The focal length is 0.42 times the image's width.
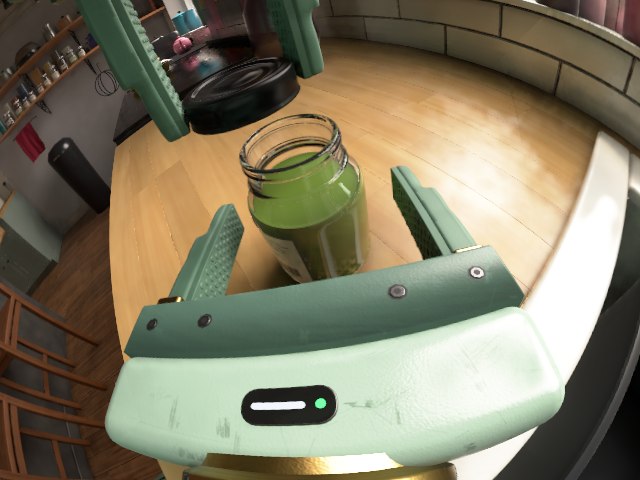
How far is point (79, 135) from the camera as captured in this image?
5.980 feet

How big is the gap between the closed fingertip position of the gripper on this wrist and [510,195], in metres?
0.152

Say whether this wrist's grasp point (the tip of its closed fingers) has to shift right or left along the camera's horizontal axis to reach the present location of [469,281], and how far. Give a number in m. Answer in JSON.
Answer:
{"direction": "right", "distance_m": 0.040}

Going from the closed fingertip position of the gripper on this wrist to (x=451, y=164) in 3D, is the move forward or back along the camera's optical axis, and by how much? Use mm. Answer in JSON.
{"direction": "forward", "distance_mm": 47}

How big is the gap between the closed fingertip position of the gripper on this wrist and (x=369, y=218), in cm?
5.1

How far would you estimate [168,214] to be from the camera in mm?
241

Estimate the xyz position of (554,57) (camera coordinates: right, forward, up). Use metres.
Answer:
(0.323, 0.202, 0.251)

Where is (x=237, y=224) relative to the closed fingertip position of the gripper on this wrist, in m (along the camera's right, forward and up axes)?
(-0.044, 0.000, -0.014)

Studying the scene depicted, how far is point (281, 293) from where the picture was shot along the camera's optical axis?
68mm

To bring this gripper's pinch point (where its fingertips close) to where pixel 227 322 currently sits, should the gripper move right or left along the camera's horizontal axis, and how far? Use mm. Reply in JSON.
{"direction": "left", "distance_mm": 20}

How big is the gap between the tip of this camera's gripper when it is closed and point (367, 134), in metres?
0.131

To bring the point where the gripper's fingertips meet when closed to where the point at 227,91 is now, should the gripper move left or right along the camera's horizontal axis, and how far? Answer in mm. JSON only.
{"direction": "left", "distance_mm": 31}

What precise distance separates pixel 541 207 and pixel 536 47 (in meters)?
0.281

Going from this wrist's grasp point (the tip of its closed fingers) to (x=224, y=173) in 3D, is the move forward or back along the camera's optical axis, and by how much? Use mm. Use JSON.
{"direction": "forward", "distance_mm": 106}

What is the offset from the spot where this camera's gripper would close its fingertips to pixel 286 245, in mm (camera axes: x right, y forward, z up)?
(-11, -28, -26)

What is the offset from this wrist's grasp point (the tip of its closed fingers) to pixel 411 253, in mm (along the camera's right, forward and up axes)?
(61, 10, -32)

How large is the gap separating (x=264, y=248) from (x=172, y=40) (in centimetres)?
217.4

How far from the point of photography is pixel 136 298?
18.7 centimetres

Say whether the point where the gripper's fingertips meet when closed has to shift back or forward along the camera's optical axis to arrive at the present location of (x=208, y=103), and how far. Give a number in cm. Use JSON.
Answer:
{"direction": "back", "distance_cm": 7.2}

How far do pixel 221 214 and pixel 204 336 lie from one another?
91 millimetres
